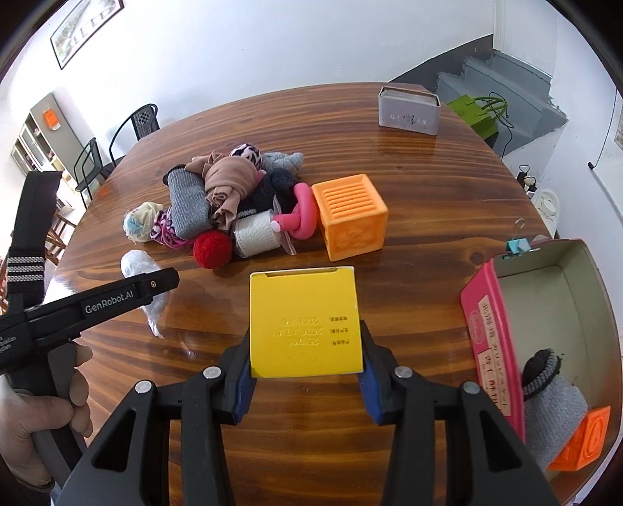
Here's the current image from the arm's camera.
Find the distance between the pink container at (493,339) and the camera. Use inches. Roughly 4.9 in.
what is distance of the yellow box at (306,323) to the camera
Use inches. Roughly 3.5 in.
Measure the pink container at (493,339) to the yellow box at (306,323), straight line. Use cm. Close to 14.0 cm.
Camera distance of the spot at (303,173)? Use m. I'd say 0.309 m.
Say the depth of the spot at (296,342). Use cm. The depth is 8.7 cm.
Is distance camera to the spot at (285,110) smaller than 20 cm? no
